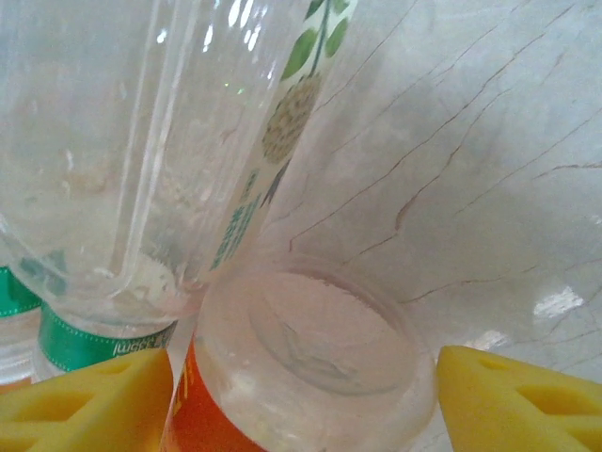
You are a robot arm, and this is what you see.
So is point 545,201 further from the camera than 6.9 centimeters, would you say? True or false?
True.
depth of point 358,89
The depth is 4.1 inches.
